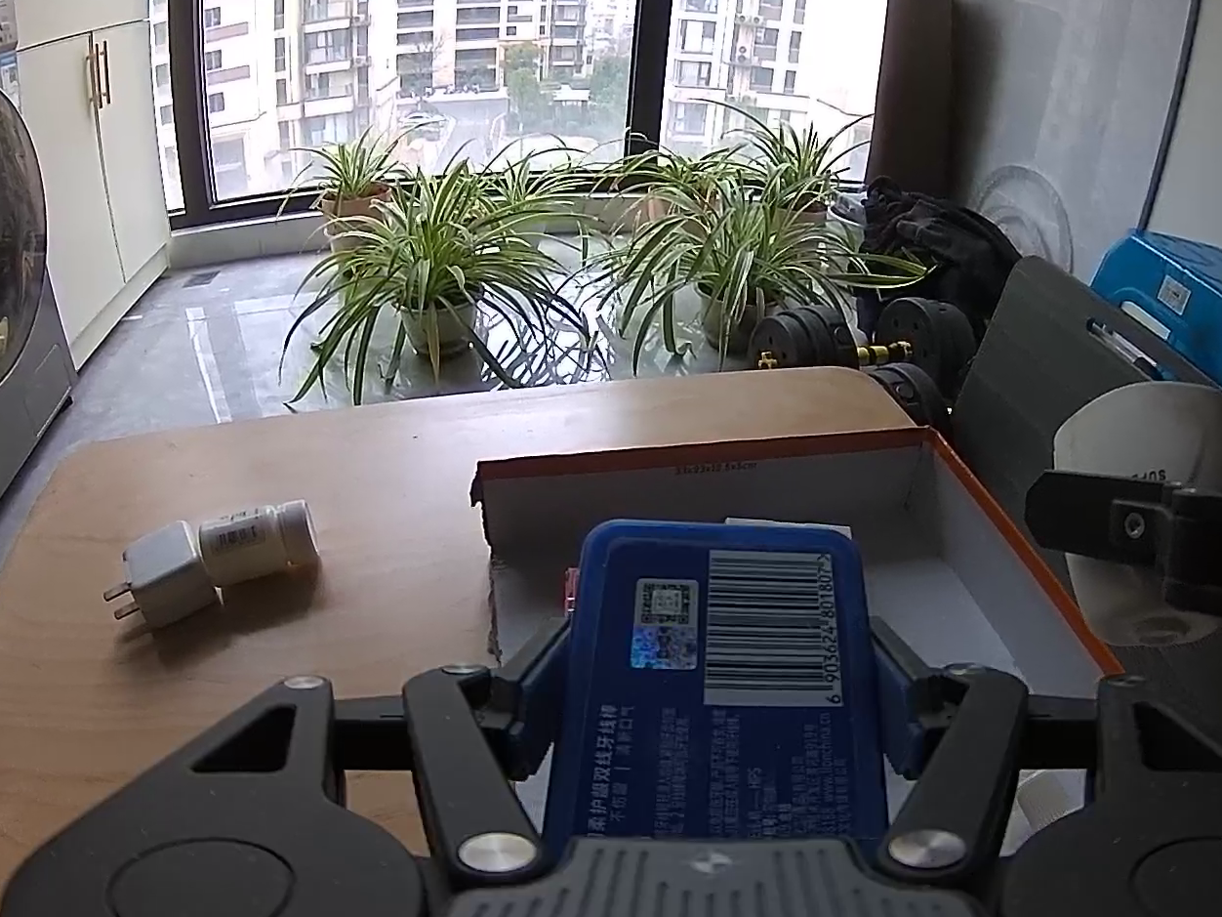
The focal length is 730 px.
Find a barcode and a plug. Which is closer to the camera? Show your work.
Barcode: at (770, 637), depth ≈ 12.9 cm
Plug: at (169, 584), depth ≈ 25.8 cm
Depths: 12.9 < 25.8
Closer: barcode
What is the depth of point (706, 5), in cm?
156.1
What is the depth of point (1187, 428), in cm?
14.5
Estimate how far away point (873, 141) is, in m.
1.60
